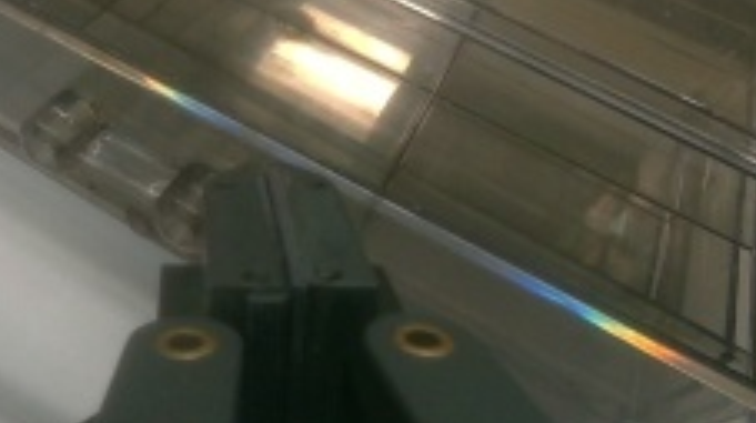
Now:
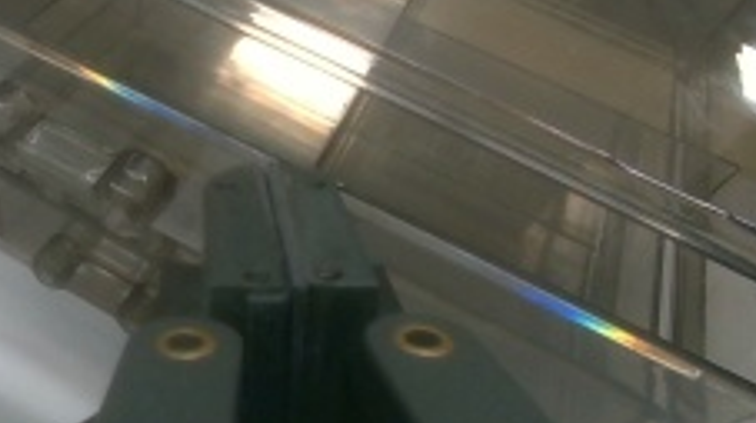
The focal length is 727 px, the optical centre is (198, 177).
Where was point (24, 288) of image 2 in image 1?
[113, 239]
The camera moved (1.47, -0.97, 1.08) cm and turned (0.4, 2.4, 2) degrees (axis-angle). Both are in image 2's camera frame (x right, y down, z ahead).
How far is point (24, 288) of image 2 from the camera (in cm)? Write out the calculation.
In image 1: (113, 239)
Lens distortion: small
Without the rotation = (113, 239) rotated by (-0.4, -2.4, -2) degrees = (84, 248)
Shift in x = 84 - 24 = 60 px
Pixels from centre = 84 - 198 = -114 px
Depth = (focal length * move right - pixels from centre * move ahead) / shift = (727 * 1.47 - (-114) * 1.08) / 60 = (1068.69 - (-123.12)) / 60 = 1191.81 / 60 = 19.9 cm
